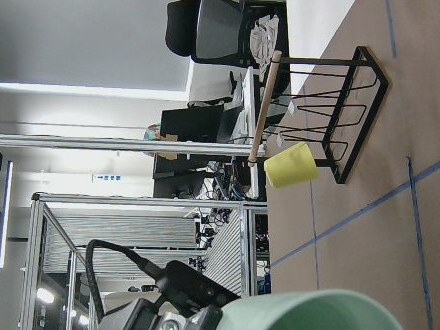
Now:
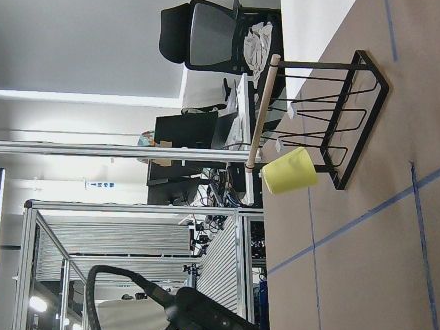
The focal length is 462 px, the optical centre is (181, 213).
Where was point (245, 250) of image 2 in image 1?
[250, 243]
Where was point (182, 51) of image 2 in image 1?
[189, 44]
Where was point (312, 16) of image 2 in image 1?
[316, 11]
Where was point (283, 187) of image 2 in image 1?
[284, 181]
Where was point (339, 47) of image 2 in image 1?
[341, 43]
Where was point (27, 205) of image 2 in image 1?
[34, 198]
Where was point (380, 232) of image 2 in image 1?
[378, 225]
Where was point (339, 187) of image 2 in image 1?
[340, 181]
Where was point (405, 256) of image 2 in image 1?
[401, 249]
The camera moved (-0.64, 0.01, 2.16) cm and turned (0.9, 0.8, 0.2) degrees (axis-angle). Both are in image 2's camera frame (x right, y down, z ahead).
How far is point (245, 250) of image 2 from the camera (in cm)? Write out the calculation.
Same point in image 1: (250, 243)
Lens distortion: small
With the camera's turn undone = (250, 243) rotated by (-0.9, -0.8, -0.2) degrees = (244, 250)
Parallax in x = 244 - 245 = -1 px, too small to triangulate
Depth by eye ≈ 208.9 cm
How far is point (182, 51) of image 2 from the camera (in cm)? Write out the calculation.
Same point in image 1: (189, 44)
Lens distortion: small
With the camera's turn undone = (189, 44) rotated by (-0.9, -0.8, -0.2) degrees = (182, 52)
Parallax in y = 52 - 51 = 1 px, too small to triangulate
Depth by eye ≈ 333.7 cm
